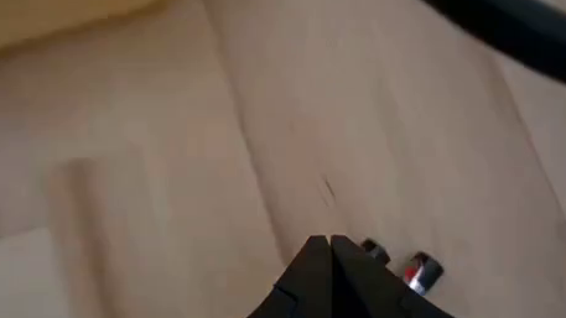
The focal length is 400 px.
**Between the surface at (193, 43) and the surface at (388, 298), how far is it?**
16.9 cm

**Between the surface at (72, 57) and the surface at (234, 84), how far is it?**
7.8 cm

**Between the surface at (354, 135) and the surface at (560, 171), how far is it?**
10.6 cm

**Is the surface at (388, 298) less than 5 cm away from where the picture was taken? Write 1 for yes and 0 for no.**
0

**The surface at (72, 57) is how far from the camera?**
19.6 cm

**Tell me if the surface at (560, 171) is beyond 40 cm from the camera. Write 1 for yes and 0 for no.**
0

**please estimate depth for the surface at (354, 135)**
19.6 cm

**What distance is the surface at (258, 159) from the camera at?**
18.9 cm

